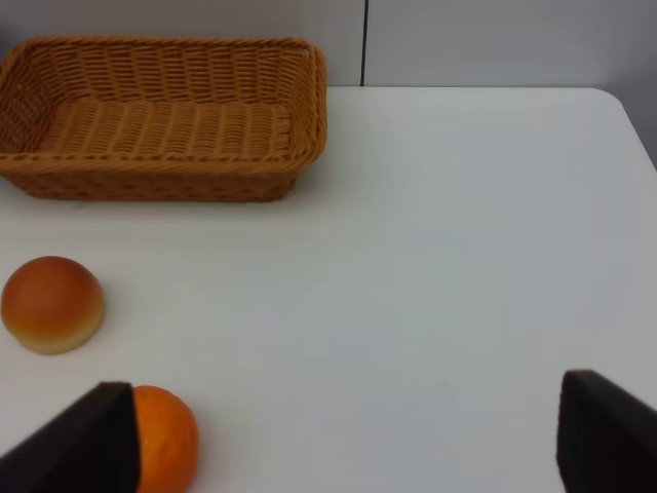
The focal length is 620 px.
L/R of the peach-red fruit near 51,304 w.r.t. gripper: left
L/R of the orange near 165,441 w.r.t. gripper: left
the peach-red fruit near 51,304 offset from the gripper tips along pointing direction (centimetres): 27.6
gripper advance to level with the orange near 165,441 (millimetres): 180
